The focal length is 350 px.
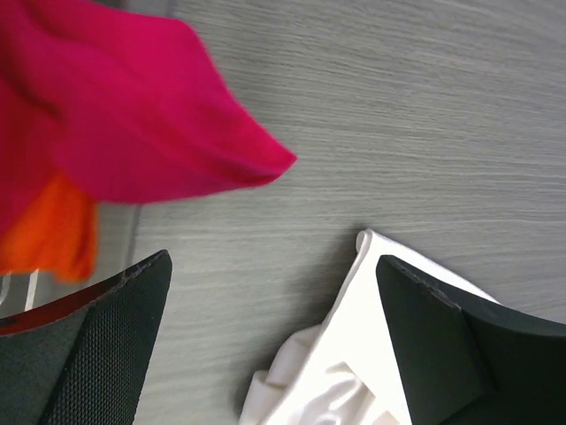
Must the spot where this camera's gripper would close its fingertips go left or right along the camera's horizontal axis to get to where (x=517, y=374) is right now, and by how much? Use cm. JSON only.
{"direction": "right", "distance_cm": 4.6}

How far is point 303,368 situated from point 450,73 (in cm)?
24.3

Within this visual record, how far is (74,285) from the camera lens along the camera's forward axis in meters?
0.200

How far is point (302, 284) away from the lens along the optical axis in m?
0.261

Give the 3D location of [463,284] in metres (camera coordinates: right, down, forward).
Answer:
(0.161, 0.063, 0.309)

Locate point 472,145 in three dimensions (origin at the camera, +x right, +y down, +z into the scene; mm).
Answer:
(157, -57, 287)

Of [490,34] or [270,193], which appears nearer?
[270,193]

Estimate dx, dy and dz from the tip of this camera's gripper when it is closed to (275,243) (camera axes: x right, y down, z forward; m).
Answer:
(-0.003, 0.002, 0.094)

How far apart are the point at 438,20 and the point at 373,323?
0.724 ft

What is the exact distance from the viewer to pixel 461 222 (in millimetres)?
306

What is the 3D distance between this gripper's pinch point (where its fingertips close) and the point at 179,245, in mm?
94

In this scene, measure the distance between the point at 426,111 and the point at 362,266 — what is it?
0.127 m

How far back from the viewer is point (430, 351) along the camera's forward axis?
0.097m

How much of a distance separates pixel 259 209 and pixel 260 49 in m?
0.099

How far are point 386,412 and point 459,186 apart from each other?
187 mm

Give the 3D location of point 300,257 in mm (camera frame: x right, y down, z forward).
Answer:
(12, 31, 254)

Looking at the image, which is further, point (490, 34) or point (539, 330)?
point (490, 34)

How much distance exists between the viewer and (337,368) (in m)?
0.248

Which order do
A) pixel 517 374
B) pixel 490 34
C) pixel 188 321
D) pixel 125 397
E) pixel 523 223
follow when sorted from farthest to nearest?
pixel 523 223 > pixel 490 34 > pixel 188 321 > pixel 125 397 > pixel 517 374

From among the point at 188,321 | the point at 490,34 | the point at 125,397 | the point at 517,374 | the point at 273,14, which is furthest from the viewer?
the point at 490,34

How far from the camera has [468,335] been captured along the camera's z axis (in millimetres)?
78

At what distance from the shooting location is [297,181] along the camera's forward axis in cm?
23.7

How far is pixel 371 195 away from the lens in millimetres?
263

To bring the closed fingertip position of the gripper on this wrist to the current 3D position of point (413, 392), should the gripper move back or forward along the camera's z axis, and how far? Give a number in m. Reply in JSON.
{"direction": "back", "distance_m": 0.040}

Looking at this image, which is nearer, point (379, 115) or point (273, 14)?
point (273, 14)

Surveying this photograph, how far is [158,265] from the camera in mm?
132

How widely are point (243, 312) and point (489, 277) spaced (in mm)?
250
